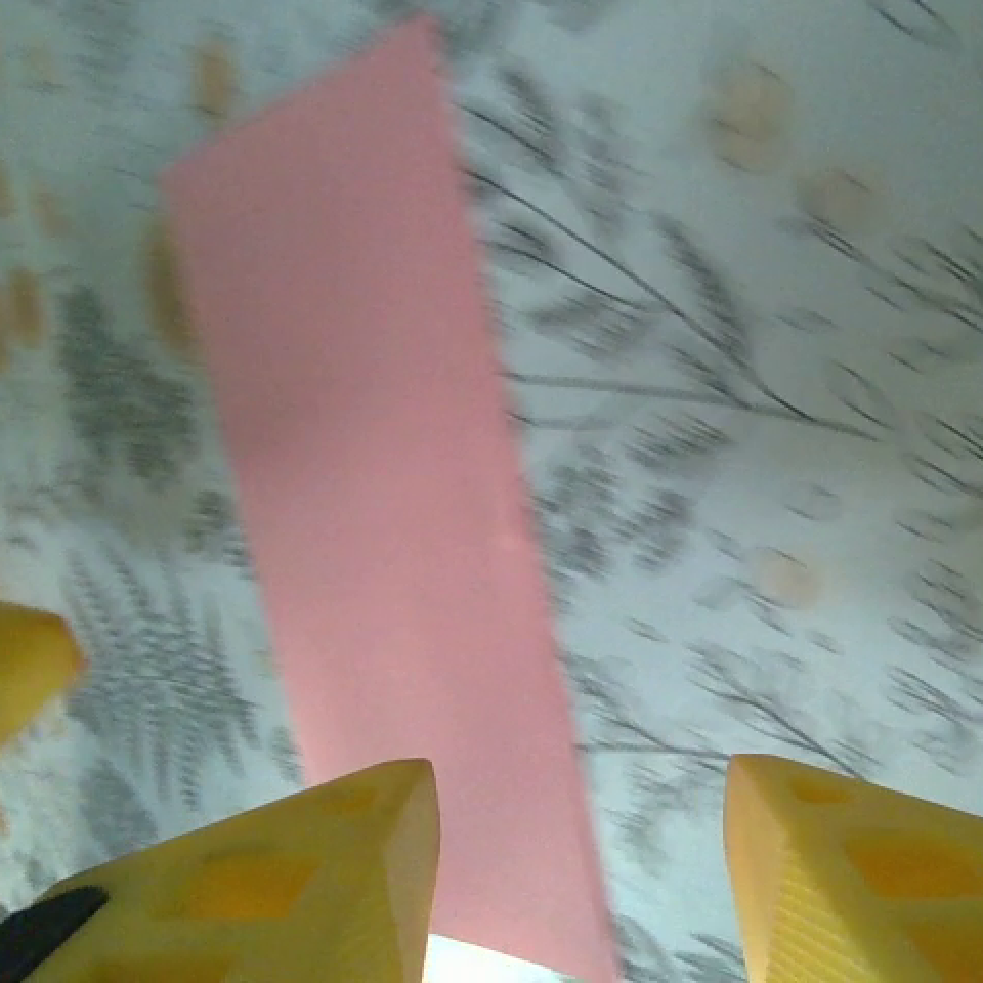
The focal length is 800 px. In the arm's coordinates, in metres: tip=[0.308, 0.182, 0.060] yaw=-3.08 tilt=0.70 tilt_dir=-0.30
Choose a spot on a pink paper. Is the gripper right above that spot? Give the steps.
Pink paper: at (324, 234)
Going straight down, the gripper lands at: (757, 662)
Offset right in the picture: about -0.100 m
Offset up in the picture: about 0.073 m
Picture right, in the arm's axes = (cos(yaw), sin(yaw)) = (cos(-3.08), sin(-3.08)) = (-0.998, -0.062)
Picture up, in the arm's axes = (-sin(yaw), cos(yaw)) = (0.062, -0.998)
Move = offset right * picture right + offset up * picture up = -0.100 * (-0.998, -0.062) + 0.073 * (0.062, -0.998) = (0.104, -0.067) m
Goal = tip + move = (0.308, 0.182) + (0.104, -0.067) = (0.412, 0.115) m
Distance to move = sqrt(0.104^2 + (-0.067)^2) = 0.124 m
Lined up (within 0.02 m)? 0.124 >= 0.02, so no
